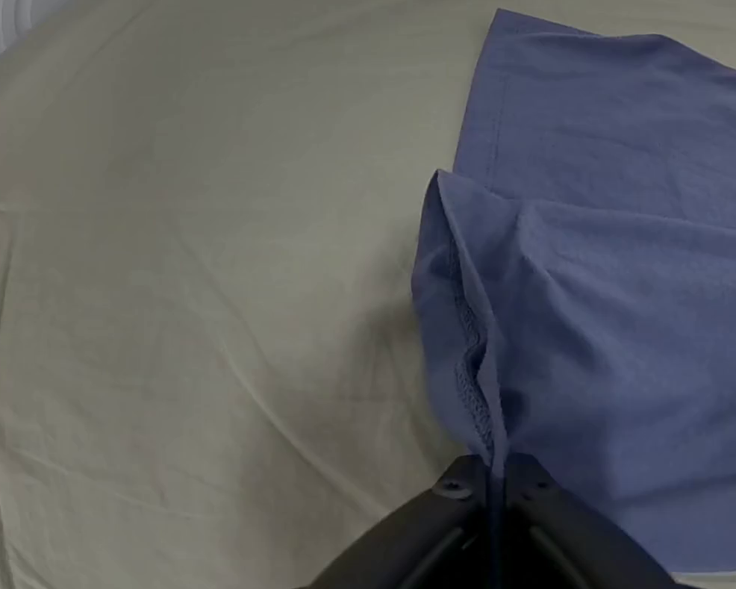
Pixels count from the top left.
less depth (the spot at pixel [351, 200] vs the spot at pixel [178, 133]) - The spot at pixel [351, 200]
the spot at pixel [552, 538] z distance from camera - 6.5 cm
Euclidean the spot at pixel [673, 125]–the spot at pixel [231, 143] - 25.6 cm
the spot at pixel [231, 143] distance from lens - 21.9 cm
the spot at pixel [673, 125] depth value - 19.1 cm
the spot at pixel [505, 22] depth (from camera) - 25.8 cm
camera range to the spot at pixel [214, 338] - 16.0 cm
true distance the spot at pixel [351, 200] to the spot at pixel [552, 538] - 15.4 cm
